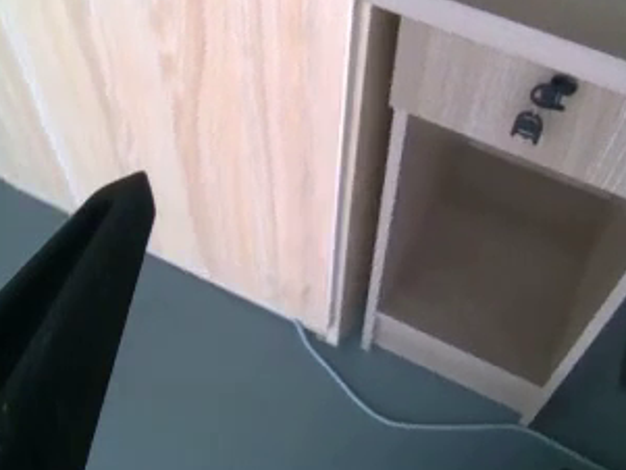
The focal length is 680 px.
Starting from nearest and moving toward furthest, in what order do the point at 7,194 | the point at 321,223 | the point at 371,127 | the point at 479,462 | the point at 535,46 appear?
the point at 535,46
the point at 371,127
the point at 321,223
the point at 479,462
the point at 7,194

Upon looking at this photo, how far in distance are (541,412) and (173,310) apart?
624 millimetres

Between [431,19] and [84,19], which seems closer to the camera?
[431,19]

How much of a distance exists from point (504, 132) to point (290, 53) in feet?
0.70

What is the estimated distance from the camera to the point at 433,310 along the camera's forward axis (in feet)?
3.35

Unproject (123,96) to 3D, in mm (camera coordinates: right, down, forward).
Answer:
(-225, -165, 826)

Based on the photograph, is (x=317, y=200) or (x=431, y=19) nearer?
(x=431, y=19)

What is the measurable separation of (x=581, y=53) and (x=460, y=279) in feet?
1.96

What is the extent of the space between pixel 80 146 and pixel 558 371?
719mm

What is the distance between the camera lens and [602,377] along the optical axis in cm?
109.2

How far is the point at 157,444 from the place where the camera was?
1.04 meters

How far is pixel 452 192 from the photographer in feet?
3.78

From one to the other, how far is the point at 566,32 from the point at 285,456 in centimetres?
75.3

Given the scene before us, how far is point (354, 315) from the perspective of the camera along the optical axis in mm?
1070

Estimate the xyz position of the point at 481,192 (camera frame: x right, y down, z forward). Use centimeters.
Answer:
(29.0, -7.2, 115.8)

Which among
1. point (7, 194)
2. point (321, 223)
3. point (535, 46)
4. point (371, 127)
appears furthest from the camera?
point (7, 194)

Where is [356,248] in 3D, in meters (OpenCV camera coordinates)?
(0.059, 0.018, 0.899)

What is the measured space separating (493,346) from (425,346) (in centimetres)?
10.3

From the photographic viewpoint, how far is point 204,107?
766 mm

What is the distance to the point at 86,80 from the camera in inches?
33.05

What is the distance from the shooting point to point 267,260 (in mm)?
962

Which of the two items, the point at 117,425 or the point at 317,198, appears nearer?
the point at 317,198

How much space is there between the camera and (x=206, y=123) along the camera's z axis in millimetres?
788
